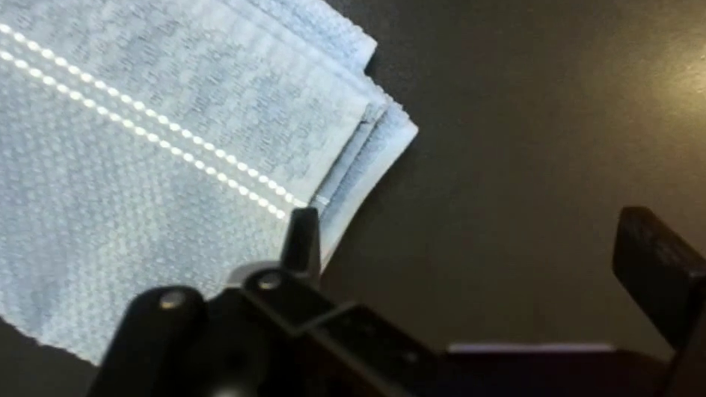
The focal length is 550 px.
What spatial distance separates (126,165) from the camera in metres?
0.244

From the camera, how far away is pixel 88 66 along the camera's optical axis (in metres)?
0.239

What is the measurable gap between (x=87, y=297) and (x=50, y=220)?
0.120 ft

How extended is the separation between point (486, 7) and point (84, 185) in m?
0.219

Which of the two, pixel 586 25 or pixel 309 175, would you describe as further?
pixel 586 25

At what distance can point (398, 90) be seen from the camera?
0.289m

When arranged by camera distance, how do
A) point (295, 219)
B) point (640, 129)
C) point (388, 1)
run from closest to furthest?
point (295, 219), point (388, 1), point (640, 129)

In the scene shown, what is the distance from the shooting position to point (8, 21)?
22.6cm

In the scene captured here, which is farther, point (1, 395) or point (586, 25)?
point (586, 25)

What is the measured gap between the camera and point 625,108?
317 mm

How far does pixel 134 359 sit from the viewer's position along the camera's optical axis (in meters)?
0.094

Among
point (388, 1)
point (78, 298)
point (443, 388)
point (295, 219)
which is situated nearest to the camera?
point (443, 388)

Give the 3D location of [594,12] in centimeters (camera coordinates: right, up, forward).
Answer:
(13.9, 10.7, 30.8)

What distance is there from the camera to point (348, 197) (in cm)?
25.5

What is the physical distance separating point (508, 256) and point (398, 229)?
6.7cm

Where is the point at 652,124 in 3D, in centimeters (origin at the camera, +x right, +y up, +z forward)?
(17.9, 4.4, 32.2)

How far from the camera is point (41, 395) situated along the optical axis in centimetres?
26.6

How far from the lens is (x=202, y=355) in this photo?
4.35 inches

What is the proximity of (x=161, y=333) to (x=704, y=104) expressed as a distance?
348 millimetres

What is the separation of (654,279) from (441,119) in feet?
0.563

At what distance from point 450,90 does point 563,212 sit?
98 millimetres

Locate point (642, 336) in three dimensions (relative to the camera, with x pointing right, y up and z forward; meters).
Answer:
(0.177, -0.084, 0.333)

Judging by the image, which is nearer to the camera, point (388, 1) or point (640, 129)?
point (388, 1)
